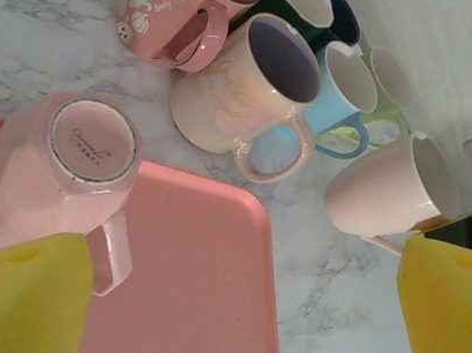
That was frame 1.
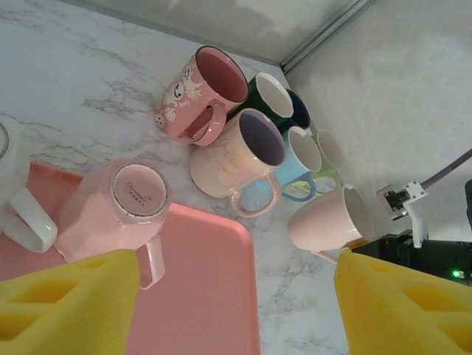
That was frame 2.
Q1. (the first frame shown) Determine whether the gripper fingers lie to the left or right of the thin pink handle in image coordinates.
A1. Right.

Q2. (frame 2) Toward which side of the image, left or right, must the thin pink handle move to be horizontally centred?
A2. Right.

